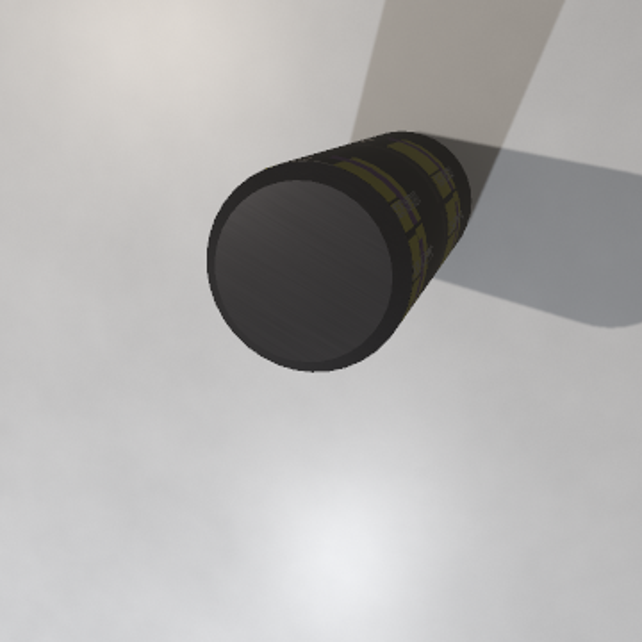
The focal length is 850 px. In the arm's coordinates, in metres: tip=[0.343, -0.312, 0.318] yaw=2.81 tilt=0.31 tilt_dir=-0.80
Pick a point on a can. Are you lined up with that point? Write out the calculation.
Can: pixel (336, 248)
Going straight down, the gripper lands at: (479, 255)
Gap right in the image ≈ -0.022 m
Gap up in the image ≈ 0.026 m
Image right, in the arm's axes = (cos(yaw), sin(yaw)) = (cos(2.81), sin(2.81)) = (-0.946, 0.326)
Image up, in the arm's axes = (-sin(yaw), cos(yaw)) = (-0.326, -0.946)
Move = gap right × image right + gap up × image up = -0.022 × (-0.946, 0.326) + 0.026 × (-0.326, -0.946) = (0.012, -0.032) m
Target = tip + move = (0.343, -0.312) + (0.012, -0.032) = (0.355, -0.344) m
Length of the move = √(0.012² + (-0.032)²) = 0.034 m
Lined up (within 0.02 m)? 0.034 ≥ 0.02, so no
